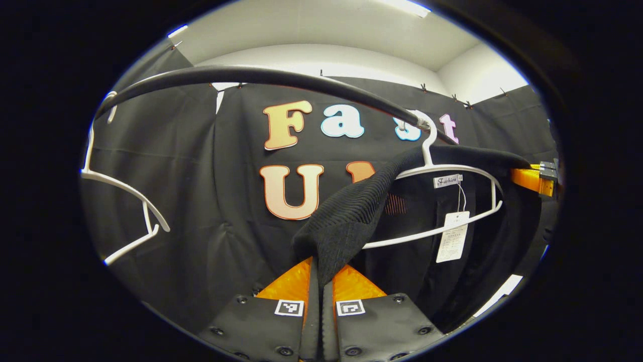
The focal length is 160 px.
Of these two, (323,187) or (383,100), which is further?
(323,187)

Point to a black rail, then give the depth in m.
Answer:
[261,80], 0.088 m

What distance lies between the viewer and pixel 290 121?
32.68 inches

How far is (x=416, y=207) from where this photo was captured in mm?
173

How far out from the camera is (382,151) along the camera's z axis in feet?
2.612

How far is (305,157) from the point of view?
0.796 meters

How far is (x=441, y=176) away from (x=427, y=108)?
1019 millimetres

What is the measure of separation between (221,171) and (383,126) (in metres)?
0.972

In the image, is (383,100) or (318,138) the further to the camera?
(318,138)

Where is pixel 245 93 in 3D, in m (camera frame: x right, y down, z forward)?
(-0.543, -0.741, 0.896)

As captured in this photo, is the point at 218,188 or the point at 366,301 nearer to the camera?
the point at 366,301

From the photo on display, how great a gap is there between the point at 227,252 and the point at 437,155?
3.284 feet

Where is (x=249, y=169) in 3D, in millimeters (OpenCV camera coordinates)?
(-401, -92, 841)

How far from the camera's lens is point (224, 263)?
67.2cm

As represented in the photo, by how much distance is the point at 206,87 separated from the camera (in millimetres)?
694

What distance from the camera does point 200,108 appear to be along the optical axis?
669mm

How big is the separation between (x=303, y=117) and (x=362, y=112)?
34.5 cm

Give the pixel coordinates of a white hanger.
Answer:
(452, 200)

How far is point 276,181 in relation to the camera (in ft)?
2.590
